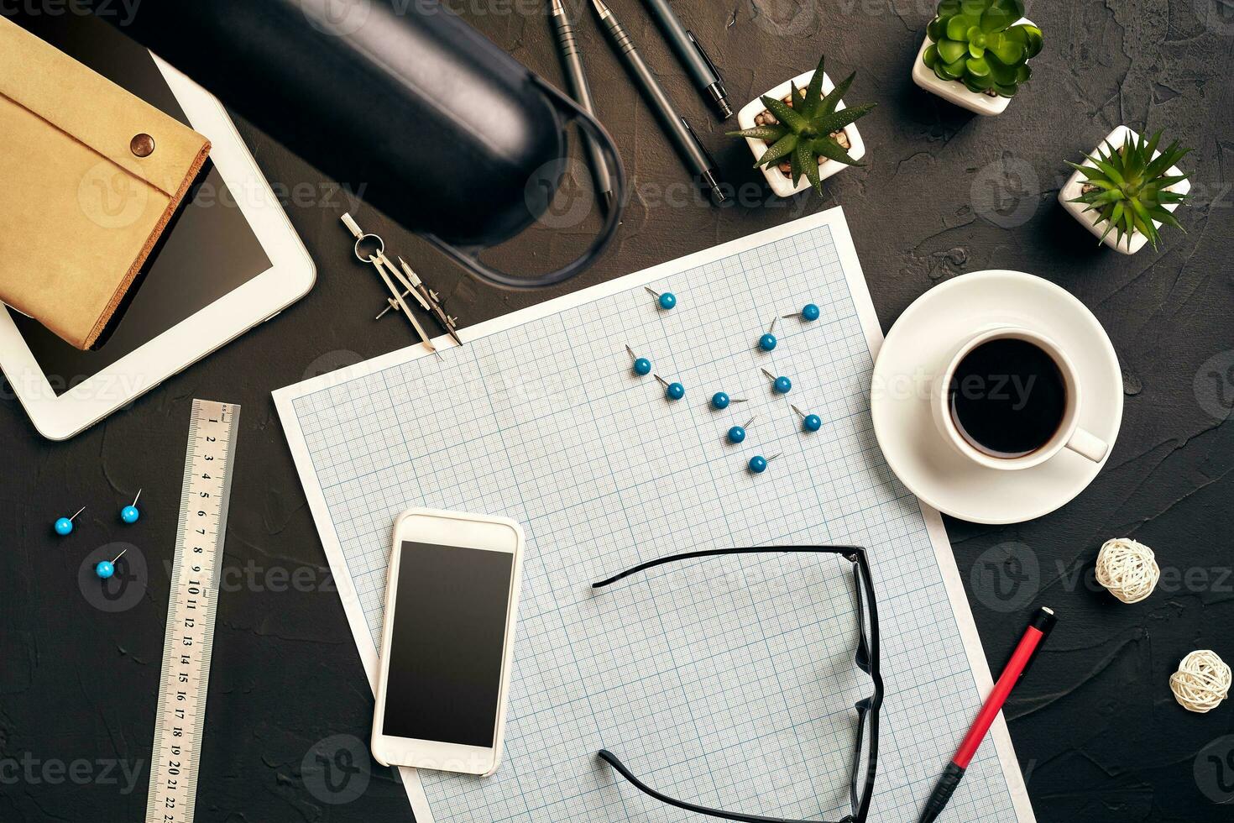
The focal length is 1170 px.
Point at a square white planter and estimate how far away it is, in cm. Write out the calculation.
Position in the image: (1092, 215)
Endpoints: (1082, 225), (1160, 152)
Apparent size = sqrt((1160 - 1082)^2 + (225 - 152)^2) = 107 px
Physical size ≈ 5.7 cm
Depth = focal length * physical size / apparent size = 1170 * 5.7 / 107 = 62.3 cm
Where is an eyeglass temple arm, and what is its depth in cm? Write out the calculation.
Position in the image: (734, 551)
Endpoints: (591, 585), (858, 546)
Apparent size = sqrt((858 - 591)^2 + (585 - 546)^2) = 270 px
Physical size ≈ 14.4 cm
Depth = focal length * physical size / apparent size = 1170 * 14.4 / 270 = 62.4 cm
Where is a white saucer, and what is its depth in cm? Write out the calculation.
Position in the image: (929, 357)
Endpoints: (939, 510), (1038, 278)
Apparent size = sqrt((1038 - 939)^2 + (510 - 278)^2) = 252 px
Physical size ≈ 13.3 cm
Depth = focal length * physical size / apparent size = 1170 * 13.3 / 252 = 61.8 cm
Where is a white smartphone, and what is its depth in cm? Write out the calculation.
Position in the image: (448, 642)
Endpoints: (433, 767), (461, 513)
Apparent size = sqrt((461 - 433)^2 + (767 - 513)^2) = 256 px
Physical size ≈ 14.0 cm
Depth = focal length * physical size / apparent size = 1170 * 14.0 / 256 = 64.0 cm
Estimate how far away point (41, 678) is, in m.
0.650
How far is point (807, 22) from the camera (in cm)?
64.2
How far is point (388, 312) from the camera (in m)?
0.641
